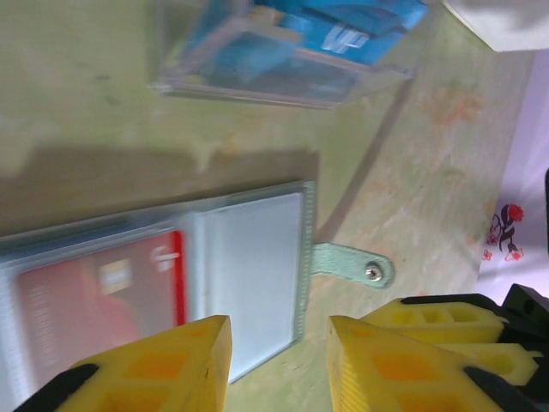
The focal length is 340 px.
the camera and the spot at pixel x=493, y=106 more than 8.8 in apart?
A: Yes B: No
A
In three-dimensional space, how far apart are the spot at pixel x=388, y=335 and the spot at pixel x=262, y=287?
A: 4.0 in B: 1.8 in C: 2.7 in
A
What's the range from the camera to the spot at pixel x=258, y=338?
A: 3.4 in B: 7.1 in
B
